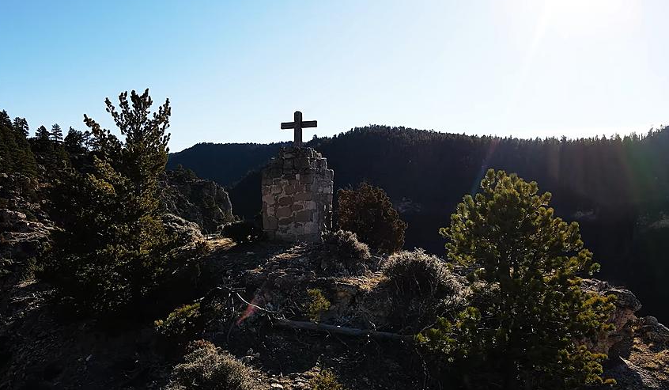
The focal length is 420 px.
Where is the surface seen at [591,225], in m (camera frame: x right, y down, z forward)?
(37.89, 4.58, 62.85)

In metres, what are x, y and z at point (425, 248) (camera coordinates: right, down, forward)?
(12.88, 7.51, 59.65)

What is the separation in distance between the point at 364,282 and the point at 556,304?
15.9ft

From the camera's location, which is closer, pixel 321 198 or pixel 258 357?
pixel 258 357

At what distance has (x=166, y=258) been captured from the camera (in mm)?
10998

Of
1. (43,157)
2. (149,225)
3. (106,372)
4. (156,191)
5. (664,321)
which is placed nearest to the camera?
(106,372)

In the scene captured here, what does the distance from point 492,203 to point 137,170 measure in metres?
9.20

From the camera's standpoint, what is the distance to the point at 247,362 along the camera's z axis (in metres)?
8.32

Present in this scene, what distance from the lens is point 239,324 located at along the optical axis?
31.5ft

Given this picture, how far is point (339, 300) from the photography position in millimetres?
10549

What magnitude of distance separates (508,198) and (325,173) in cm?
750

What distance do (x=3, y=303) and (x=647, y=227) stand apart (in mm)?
68923

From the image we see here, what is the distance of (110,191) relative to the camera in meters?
10.1

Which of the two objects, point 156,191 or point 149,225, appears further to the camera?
point 156,191

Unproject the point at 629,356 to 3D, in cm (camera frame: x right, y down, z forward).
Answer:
(738, 404, 1064)

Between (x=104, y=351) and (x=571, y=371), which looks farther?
(x=104, y=351)

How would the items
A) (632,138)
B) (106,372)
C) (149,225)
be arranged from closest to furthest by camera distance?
(106,372)
(149,225)
(632,138)

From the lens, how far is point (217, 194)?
61.2 meters

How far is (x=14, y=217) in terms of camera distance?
94.5ft

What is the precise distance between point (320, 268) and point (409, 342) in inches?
129

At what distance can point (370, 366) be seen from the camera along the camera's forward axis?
8.84 m

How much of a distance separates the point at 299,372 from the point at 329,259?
4.14 meters

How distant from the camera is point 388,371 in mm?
8814
